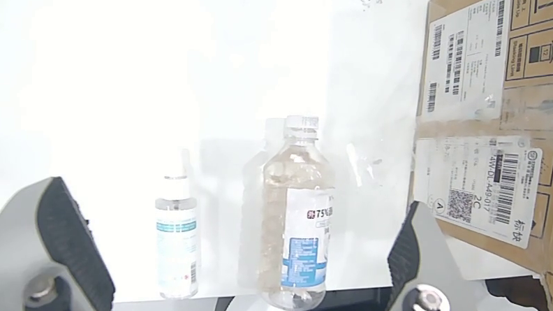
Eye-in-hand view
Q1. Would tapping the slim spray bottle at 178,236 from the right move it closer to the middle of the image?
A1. no

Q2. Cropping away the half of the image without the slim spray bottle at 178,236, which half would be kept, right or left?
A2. left

